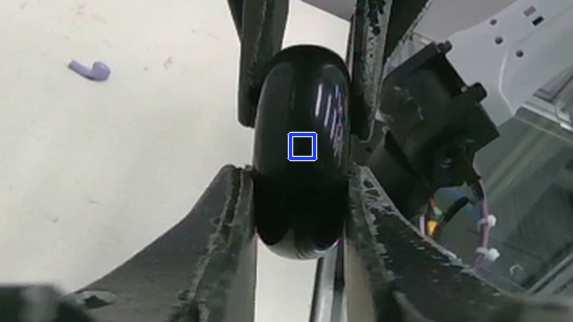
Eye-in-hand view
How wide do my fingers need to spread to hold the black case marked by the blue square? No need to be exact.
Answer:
2 cm
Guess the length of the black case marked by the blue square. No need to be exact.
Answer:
4 cm
